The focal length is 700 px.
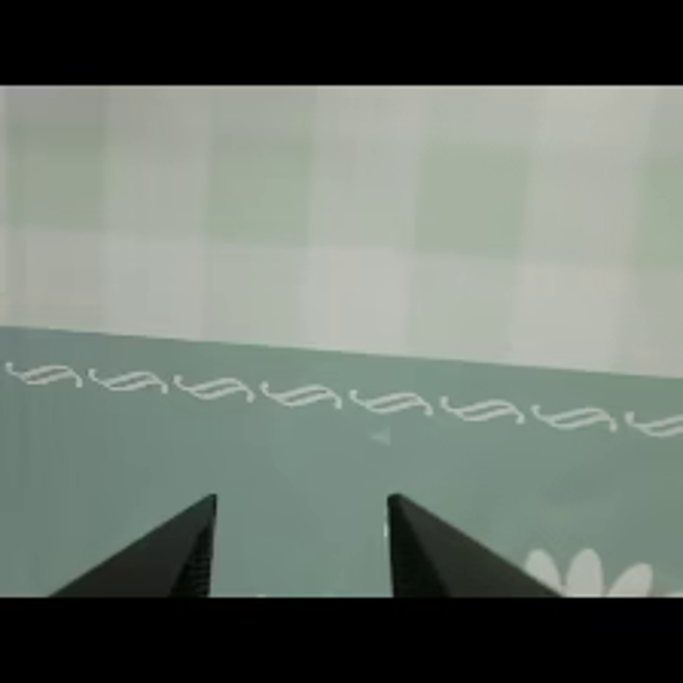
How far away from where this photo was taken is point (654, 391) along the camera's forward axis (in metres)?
0.28

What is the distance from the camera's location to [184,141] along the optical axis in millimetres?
284

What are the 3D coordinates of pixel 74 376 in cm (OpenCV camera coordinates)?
(-9.6, -0.1, 30.3)

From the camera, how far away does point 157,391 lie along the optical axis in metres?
0.30

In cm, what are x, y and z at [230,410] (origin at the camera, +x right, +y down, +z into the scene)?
(-2.8, 1.3, 30.0)

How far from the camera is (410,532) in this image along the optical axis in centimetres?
17.1

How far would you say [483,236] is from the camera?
28.1 centimetres

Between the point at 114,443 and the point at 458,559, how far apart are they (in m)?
0.20

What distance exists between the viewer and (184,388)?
11.81 inches

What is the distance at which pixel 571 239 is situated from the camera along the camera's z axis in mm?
278

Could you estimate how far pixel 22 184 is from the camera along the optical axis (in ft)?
0.96

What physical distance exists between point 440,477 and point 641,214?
131 mm

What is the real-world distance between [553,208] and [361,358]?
9.6cm

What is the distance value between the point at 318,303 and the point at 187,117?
0.301ft

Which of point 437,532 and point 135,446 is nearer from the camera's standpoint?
point 437,532

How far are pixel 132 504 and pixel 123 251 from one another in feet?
0.36

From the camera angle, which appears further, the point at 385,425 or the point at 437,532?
the point at 385,425

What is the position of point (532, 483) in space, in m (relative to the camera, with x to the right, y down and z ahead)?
(0.099, 0.044, 0.293)

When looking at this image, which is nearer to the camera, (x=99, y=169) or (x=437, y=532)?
(x=437, y=532)

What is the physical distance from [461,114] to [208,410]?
158 mm

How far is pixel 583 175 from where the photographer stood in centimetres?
27.4
